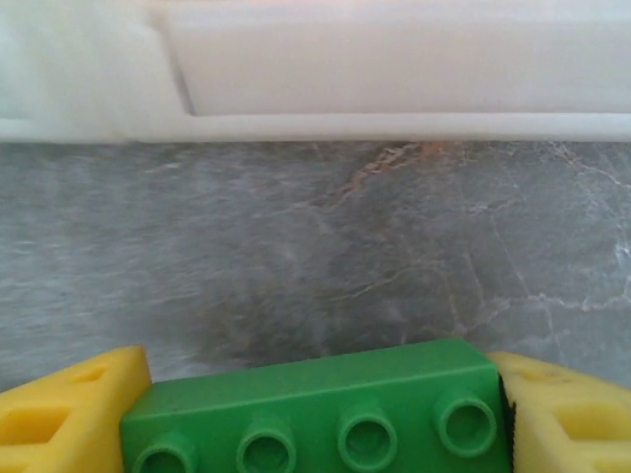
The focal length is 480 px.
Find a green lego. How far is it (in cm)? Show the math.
Position in the image: (397, 417)
Endpoints: (125, 414), (502, 414)
Size in pixels = 502 − 125 = 377 px
Physical size ≈ 5.9 cm
Distance from the camera = focal length × physical size ÷ size in pixels = 480 × 5.9 ÷ 377 = 7.5 cm
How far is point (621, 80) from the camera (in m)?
0.083
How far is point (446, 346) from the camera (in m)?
0.089
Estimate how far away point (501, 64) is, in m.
0.080
